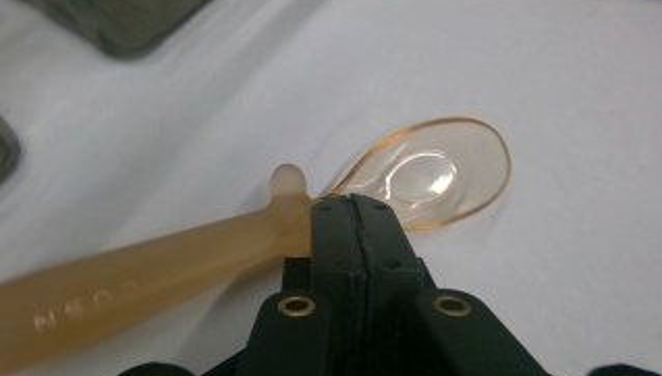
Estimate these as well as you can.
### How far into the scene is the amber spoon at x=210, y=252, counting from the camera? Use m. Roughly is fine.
0.08 m

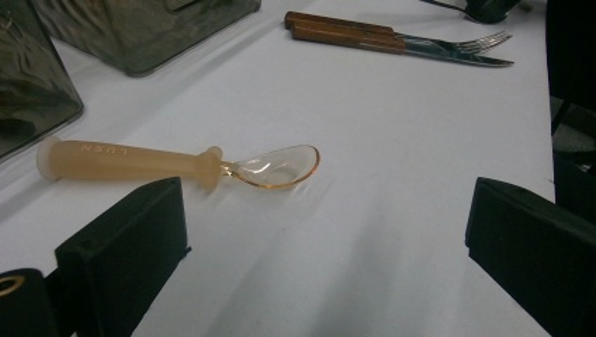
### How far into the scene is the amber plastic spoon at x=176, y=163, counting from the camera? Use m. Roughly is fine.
0.15 m

